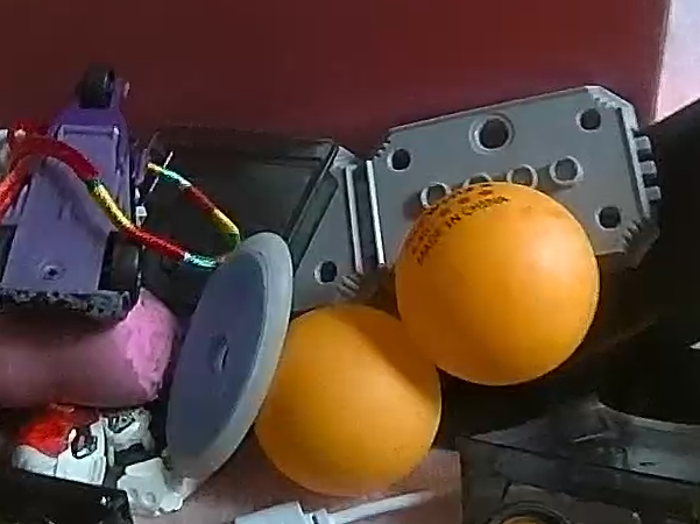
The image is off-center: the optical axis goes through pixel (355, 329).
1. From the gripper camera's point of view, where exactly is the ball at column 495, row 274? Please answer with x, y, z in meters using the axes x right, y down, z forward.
(0.021, -0.012, 0.156)
